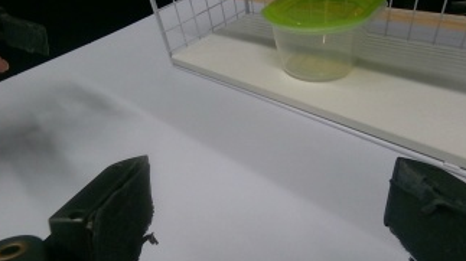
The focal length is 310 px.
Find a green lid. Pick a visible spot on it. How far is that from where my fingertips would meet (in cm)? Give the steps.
Where the fingertips would meet: pixel (262, 179), depth ≈ 11.2 cm
Green lid: pixel (318, 10), depth ≈ 29.2 cm
Forward = object depth − fingertip depth = 29.2 − 11.2 = 18.0 cm
Right of the fingertips ≈ 6.7 cm
Down from the fingertips ≈ -14.7 cm
Distance = √(forward² + right² + down²) = √(18.0² + 6.7² + (-14.7)²) = 24.2 cm
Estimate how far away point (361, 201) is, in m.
0.219
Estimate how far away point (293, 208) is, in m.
0.223
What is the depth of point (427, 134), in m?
0.236
